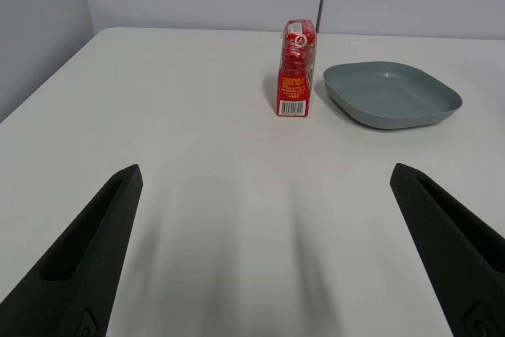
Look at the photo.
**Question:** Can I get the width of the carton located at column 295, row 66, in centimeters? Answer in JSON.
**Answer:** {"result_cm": 3.4}

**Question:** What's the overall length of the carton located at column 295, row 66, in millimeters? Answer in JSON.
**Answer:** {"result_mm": 94}

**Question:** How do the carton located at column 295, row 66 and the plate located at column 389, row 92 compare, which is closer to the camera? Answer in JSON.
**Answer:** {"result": "carton"}

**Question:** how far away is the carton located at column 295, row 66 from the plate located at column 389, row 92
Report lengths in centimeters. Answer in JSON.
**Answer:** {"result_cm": 15.4}

